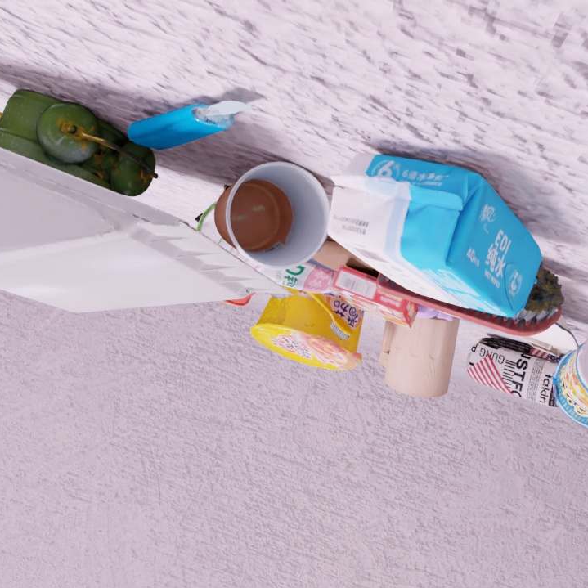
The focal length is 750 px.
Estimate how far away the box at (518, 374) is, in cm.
108.6
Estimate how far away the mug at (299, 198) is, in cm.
60.1
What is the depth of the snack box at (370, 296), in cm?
77.9
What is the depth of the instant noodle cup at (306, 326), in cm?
94.1
